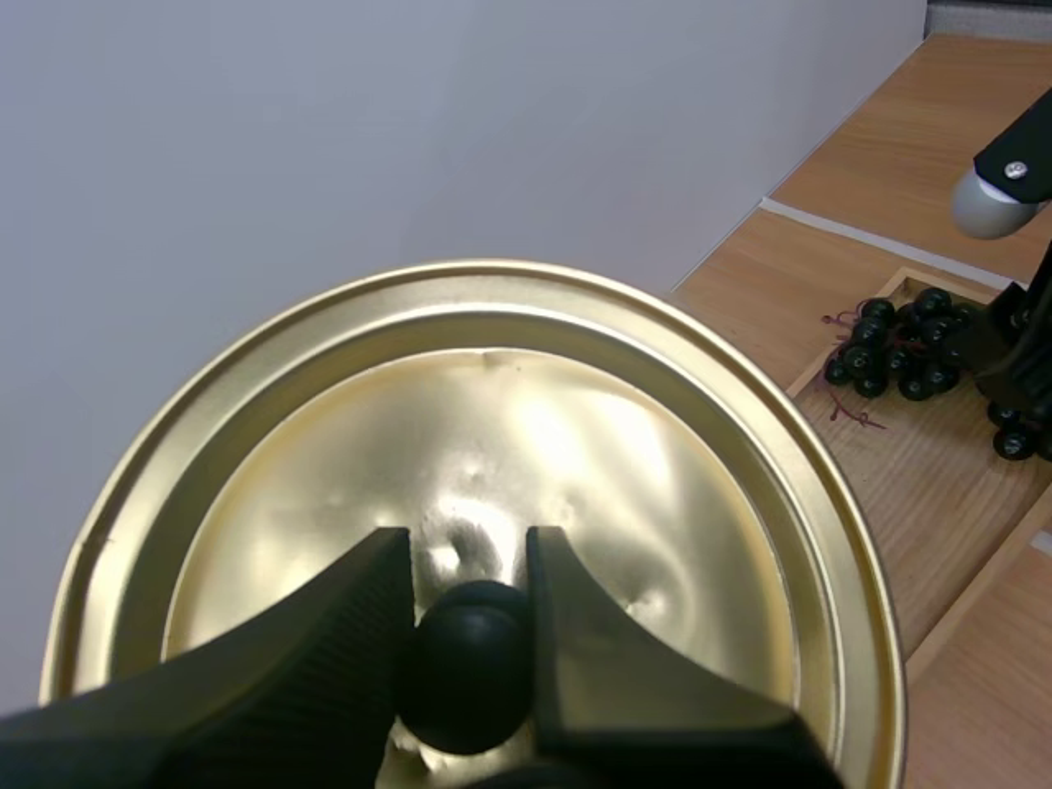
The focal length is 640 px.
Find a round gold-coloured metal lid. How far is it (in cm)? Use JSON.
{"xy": [466, 403], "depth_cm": 14.8}
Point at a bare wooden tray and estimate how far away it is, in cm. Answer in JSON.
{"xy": [955, 510], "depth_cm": 37.9}
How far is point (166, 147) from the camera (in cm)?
26.9
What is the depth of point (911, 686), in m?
0.344
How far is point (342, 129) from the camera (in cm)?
31.4
